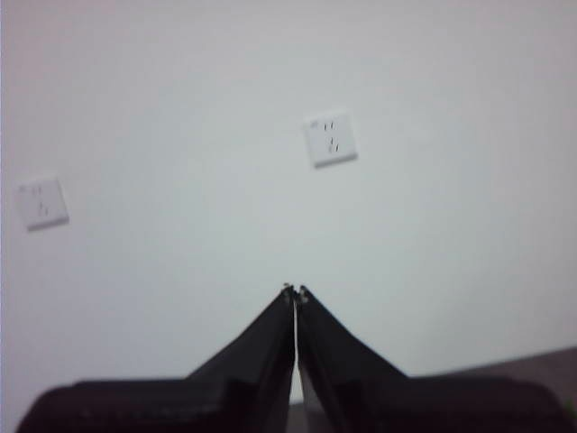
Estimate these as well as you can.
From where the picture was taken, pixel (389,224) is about 0.79 m away.
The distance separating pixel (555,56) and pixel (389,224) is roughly 0.44 m.
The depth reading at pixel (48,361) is 0.81 m.
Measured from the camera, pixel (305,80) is 0.77 m away.
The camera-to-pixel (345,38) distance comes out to 0.76 m.
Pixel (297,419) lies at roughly 0.77 m from the camera.
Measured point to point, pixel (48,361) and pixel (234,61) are 0.68 m apart.
